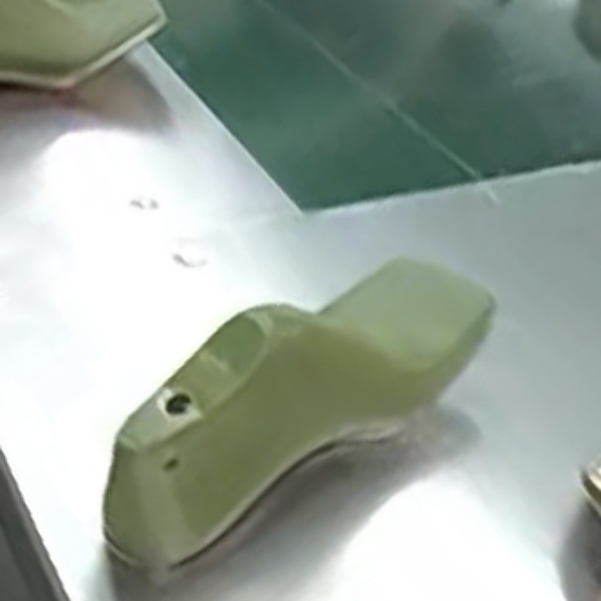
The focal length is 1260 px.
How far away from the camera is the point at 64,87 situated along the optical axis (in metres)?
0.956

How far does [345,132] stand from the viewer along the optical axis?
1973 millimetres

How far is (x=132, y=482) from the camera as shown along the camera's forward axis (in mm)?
507

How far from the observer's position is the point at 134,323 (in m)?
0.759

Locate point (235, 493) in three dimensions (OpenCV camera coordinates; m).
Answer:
(-0.028, 0.084, 0.542)

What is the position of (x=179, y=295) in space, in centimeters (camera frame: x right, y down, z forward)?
(-7.4, -0.3, 77.2)

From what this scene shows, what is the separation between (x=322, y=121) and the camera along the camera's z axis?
1.972 meters

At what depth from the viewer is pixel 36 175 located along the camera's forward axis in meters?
0.993

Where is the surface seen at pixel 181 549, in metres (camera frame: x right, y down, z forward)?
(-0.051, 0.107, 0.533)

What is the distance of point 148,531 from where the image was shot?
522 mm

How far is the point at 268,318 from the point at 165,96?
0.504 meters

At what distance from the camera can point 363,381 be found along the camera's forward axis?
556 millimetres

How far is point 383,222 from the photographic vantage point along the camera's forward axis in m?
0.848
